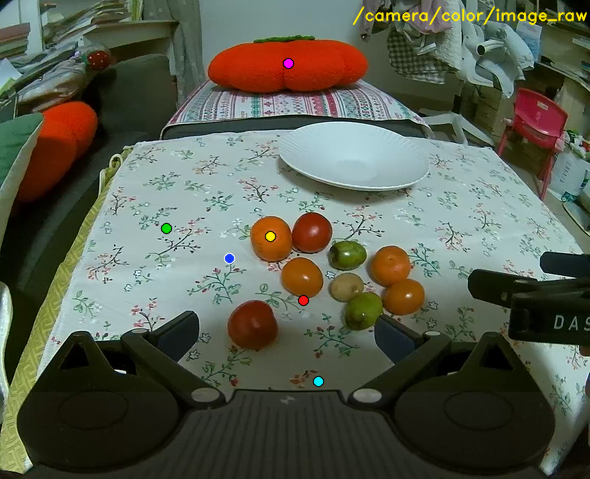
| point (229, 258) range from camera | 26.8 centimeters |
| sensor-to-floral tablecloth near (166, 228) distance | 30.5 centimeters |
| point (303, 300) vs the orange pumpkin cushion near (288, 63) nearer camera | point (303, 300) |
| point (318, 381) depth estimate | 18.3 centimeters |
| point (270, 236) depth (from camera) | 25.1 centimeters |
